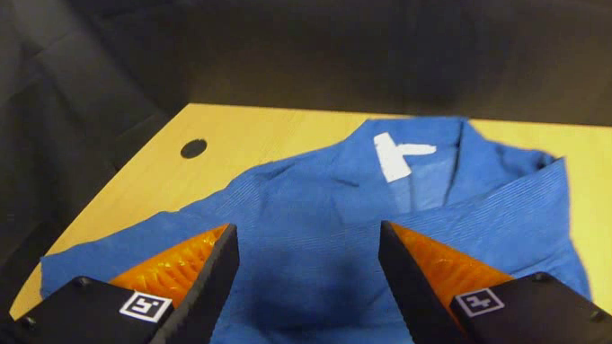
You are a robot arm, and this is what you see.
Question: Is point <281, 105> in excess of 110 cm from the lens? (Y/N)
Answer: N.

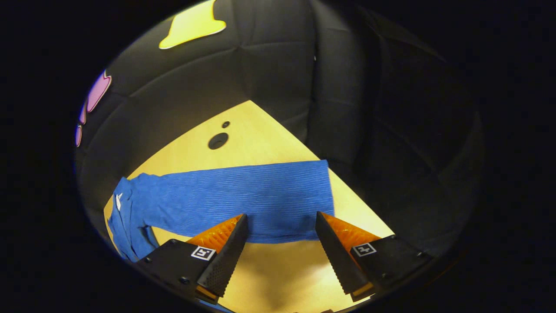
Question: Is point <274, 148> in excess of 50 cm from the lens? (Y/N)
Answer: N.

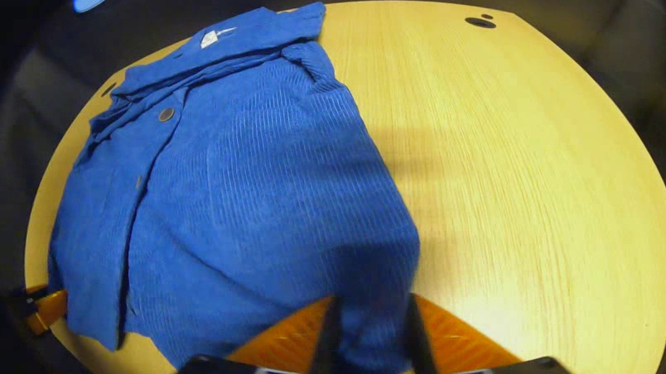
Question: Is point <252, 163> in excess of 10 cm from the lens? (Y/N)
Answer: Y.

